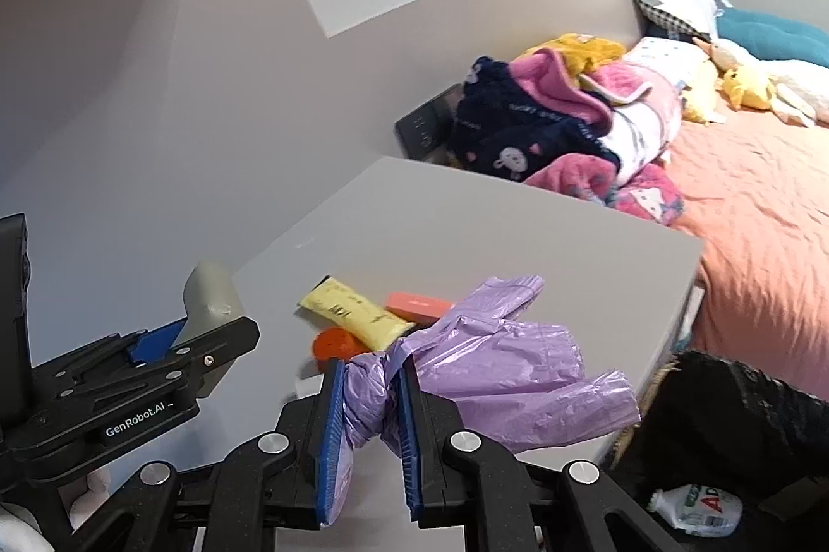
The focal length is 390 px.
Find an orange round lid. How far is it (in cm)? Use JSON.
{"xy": [335, 347], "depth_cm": 32.0}
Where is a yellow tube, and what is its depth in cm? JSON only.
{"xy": [351, 315], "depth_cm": 35.1}
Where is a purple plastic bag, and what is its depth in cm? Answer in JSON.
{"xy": [490, 364], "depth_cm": 12.1}
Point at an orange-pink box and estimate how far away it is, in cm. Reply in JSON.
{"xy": [417, 305], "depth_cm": 33.4}
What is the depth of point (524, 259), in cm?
34.4
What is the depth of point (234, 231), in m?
0.525
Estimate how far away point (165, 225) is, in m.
0.463
